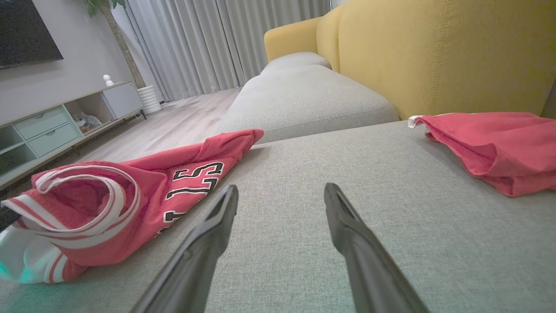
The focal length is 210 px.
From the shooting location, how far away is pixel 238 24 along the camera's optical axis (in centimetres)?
306.4

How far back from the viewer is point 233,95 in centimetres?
292.3

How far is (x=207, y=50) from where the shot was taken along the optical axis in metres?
3.27

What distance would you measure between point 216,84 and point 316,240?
381.5cm

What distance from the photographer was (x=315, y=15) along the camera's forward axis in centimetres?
296.1

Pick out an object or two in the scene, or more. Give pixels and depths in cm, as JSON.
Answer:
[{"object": "jersey", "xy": [130, 191], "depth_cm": 20.7}]

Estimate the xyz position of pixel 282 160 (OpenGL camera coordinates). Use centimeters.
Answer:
(0.6, 2.0, -32.0)

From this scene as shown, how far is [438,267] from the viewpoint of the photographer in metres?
0.15

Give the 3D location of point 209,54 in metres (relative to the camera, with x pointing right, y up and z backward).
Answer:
(-1.074, 1.853, -3.299)

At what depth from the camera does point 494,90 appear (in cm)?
45.6

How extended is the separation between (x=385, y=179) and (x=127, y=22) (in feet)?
14.22

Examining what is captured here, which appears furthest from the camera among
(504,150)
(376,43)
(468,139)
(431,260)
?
(376,43)

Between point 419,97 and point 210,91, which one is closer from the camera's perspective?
point 419,97

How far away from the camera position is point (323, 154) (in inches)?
12.39

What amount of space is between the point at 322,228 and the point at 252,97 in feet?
2.41

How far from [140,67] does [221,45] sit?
1.29m

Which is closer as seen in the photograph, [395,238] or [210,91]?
[395,238]

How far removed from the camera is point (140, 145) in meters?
1.86
